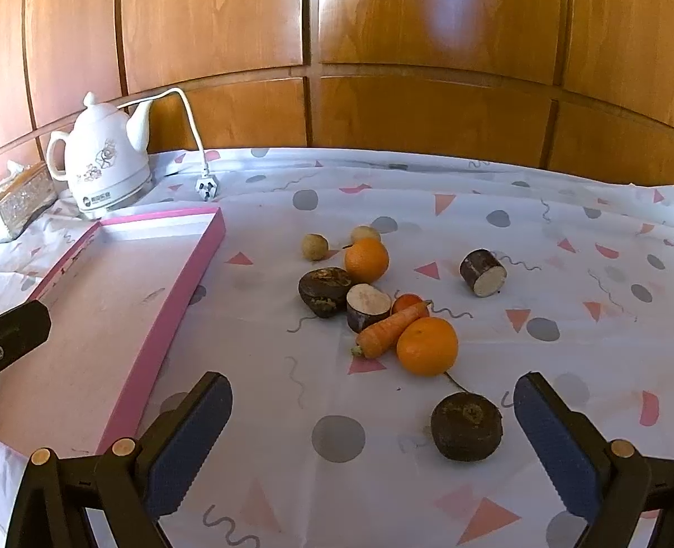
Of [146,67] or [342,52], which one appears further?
[146,67]

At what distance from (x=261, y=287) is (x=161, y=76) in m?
0.474

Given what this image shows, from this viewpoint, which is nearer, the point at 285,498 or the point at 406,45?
the point at 285,498

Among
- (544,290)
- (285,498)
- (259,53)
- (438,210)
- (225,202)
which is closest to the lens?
(285,498)

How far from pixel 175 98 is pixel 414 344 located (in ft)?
1.862

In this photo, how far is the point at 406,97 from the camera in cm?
45.6

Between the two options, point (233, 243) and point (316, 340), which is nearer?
point (316, 340)

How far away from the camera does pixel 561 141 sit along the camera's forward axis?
0.436 meters

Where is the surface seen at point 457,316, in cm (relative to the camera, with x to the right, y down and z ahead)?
(9.6, 3.4, 26.1)

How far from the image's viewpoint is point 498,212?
36.8cm

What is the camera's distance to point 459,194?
0.373 m

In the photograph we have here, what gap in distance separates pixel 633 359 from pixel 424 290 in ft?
0.656

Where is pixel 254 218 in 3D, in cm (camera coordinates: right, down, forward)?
(-9.7, -6.4, 38.8)

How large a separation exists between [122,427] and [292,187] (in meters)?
0.365

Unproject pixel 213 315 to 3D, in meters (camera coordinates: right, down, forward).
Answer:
(-0.101, 0.033, 0.265)

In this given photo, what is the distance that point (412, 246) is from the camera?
0.342 meters

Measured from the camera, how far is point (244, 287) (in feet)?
0.965

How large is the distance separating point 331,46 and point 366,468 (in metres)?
0.511

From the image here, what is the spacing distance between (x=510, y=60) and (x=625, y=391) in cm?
45.4

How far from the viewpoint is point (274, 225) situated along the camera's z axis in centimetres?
37.7

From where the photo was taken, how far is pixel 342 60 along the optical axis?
1.430ft

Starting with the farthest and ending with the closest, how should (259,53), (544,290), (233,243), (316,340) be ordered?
1. (259,53)
2. (233,243)
3. (544,290)
4. (316,340)

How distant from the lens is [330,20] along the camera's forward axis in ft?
1.313
